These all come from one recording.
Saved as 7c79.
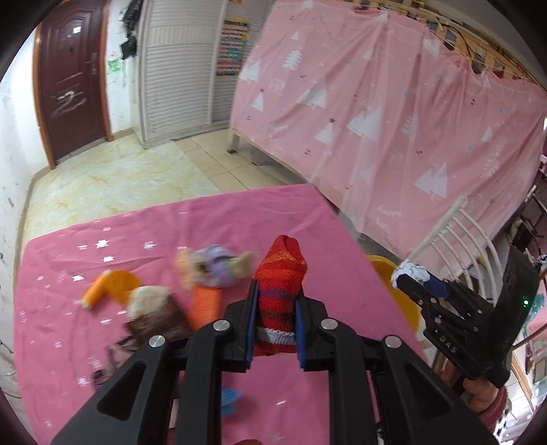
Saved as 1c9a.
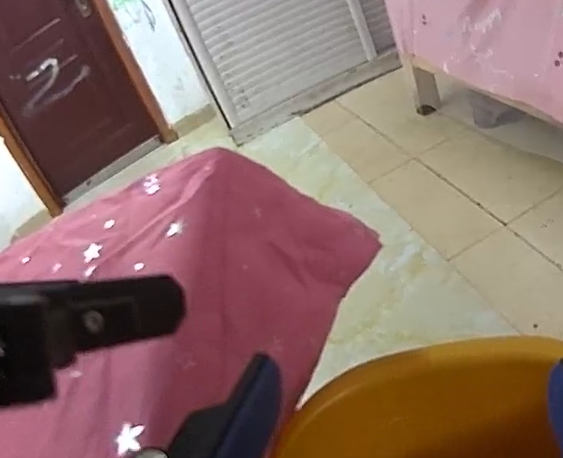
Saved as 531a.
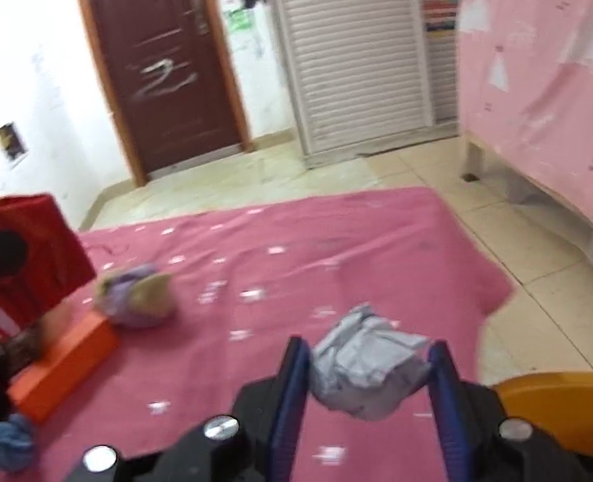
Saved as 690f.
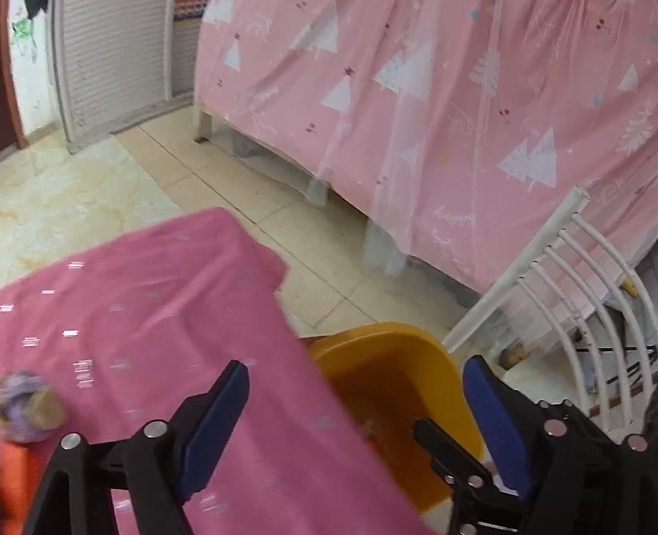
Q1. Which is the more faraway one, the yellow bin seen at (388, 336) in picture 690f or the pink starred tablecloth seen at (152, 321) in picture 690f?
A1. the yellow bin

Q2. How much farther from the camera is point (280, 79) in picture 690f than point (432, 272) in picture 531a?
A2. 88.2 cm

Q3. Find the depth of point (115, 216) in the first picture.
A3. about 25.6 cm

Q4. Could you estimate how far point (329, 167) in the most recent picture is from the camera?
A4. about 117.2 cm

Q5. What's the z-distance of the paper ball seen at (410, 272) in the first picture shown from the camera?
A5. about 19.2 cm

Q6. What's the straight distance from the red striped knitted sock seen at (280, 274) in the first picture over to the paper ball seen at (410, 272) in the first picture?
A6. about 17.3 cm

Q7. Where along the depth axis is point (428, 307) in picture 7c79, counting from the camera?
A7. about 14.8 cm

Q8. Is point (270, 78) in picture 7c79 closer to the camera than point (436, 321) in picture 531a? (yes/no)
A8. no

